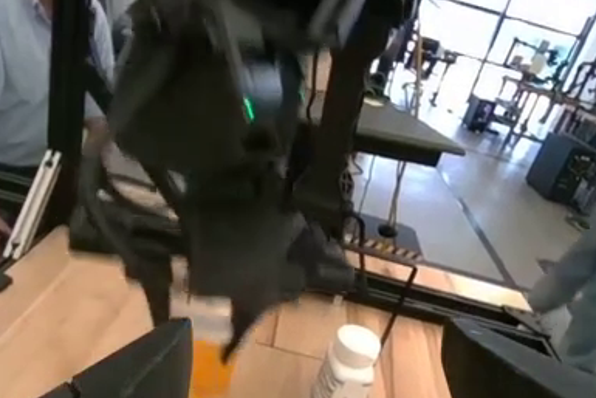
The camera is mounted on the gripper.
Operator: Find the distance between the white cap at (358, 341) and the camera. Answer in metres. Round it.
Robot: 0.44 metres
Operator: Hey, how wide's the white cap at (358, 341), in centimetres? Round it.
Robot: 4 centimetres
